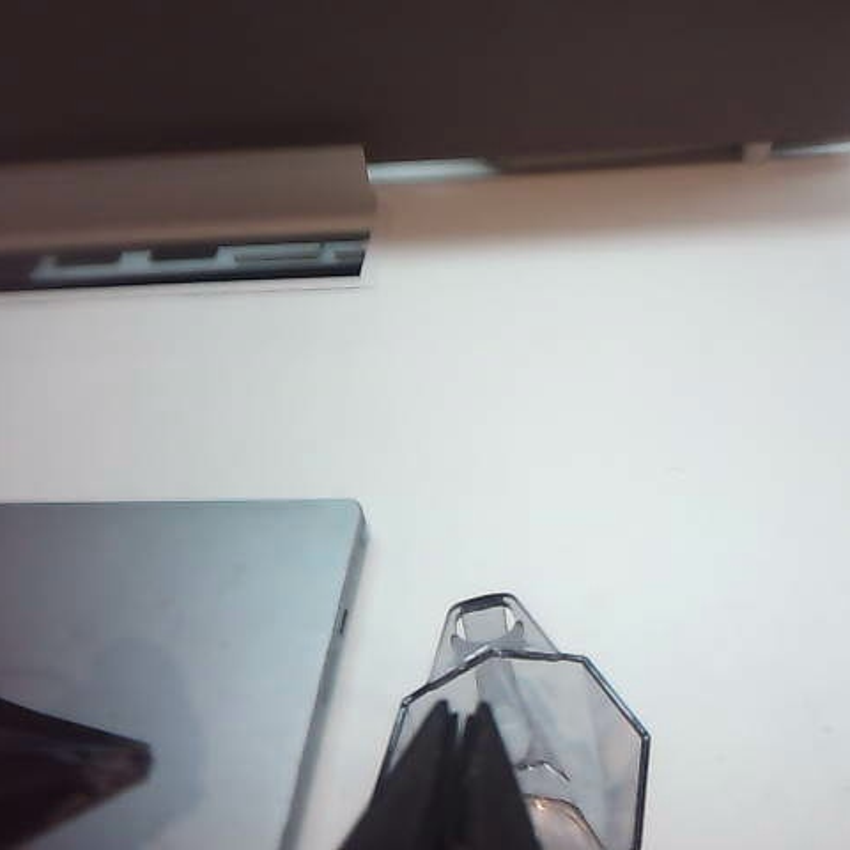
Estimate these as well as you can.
I need to move sideways to line up with the silver laptop @ <177, 627>, and the move is sixteen centimetres to the left.
The forward distance from the fingertips along the gripper's pointing direction to the silver laptop @ <177, 627> is twenty centimetres.
